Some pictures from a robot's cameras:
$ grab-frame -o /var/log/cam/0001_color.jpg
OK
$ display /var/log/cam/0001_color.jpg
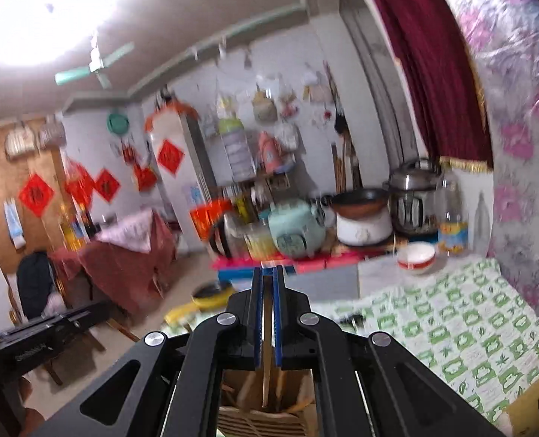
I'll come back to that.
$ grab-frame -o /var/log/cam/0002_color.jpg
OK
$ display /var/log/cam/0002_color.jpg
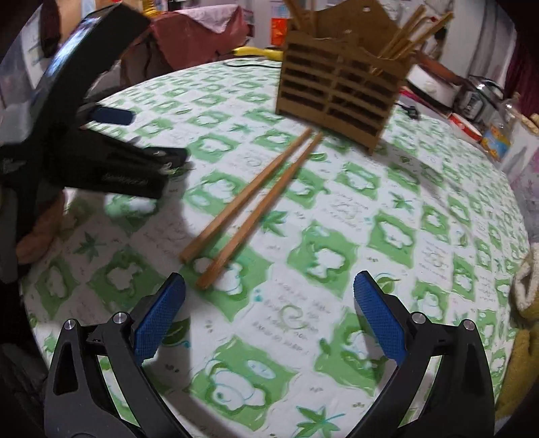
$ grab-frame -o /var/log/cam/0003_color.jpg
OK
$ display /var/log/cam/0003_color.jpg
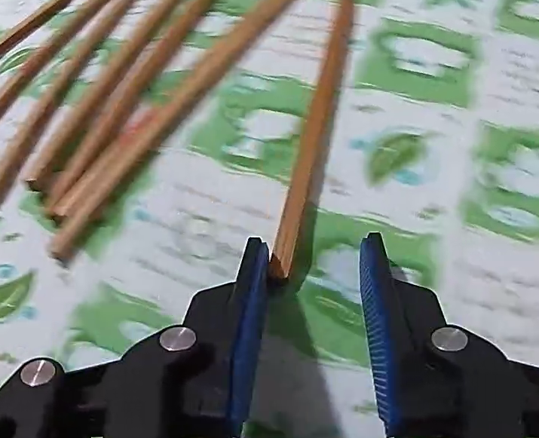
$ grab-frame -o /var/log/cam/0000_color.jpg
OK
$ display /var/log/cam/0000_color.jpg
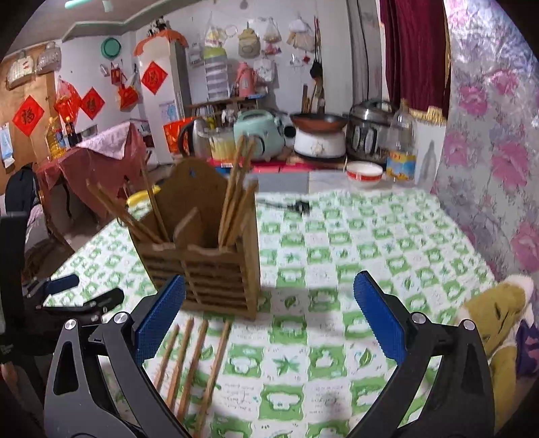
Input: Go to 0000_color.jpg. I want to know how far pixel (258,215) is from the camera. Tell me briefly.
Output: Maybe 0.5 metres.
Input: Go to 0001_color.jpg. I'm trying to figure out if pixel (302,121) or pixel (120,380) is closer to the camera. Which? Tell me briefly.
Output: Should be pixel (120,380).
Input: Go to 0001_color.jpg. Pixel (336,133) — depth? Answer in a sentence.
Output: The depth is 2.1 metres.
